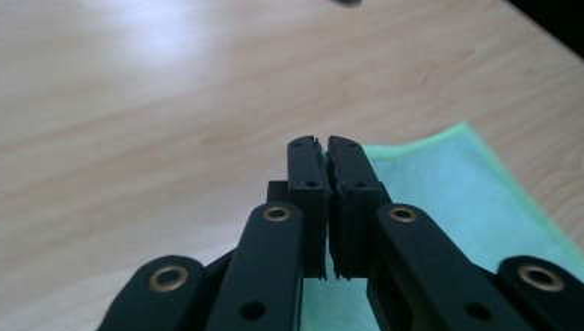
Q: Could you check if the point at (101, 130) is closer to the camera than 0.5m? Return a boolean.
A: true
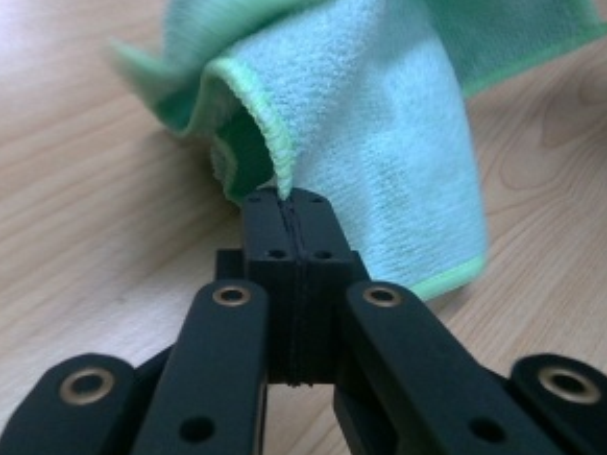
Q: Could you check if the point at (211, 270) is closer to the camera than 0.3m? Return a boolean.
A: true
